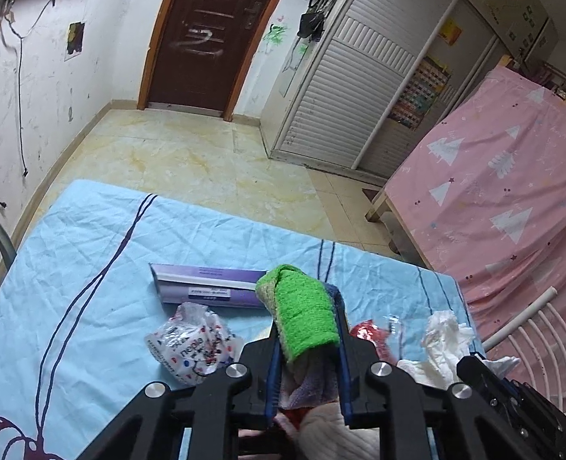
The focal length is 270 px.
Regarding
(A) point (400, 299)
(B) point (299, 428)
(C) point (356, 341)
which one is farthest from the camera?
(A) point (400, 299)

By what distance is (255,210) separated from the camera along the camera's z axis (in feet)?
5.052

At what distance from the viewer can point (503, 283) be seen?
957 millimetres

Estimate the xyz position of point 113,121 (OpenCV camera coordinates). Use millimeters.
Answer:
(-1397, -915, 1730)

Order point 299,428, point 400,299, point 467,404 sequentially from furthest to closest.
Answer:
point 400,299 → point 299,428 → point 467,404

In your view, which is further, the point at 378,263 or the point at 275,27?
the point at 275,27

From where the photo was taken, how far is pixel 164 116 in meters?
2.015

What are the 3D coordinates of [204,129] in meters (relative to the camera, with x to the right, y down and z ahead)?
(-0.665, -0.843, 2.048)

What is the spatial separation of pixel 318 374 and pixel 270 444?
6.5 cm

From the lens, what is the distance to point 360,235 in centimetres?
173.8

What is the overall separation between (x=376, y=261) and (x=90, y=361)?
0.328 metres

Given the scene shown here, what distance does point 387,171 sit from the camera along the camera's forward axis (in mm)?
2400

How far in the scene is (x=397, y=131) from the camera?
6.818 feet

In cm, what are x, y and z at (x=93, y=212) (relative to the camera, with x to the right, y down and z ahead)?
(-20.0, -2.3, 22.9)

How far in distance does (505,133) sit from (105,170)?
2.329 meters

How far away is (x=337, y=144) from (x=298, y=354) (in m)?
2.141

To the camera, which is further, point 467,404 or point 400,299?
point 400,299

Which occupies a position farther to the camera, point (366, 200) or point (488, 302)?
point (366, 200)

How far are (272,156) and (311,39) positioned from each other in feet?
3.135

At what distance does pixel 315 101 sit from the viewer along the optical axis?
1.752 m

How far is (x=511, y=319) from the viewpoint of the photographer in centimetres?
93.9

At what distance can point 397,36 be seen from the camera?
4.599 feet

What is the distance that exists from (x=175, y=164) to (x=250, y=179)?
1.686 ft
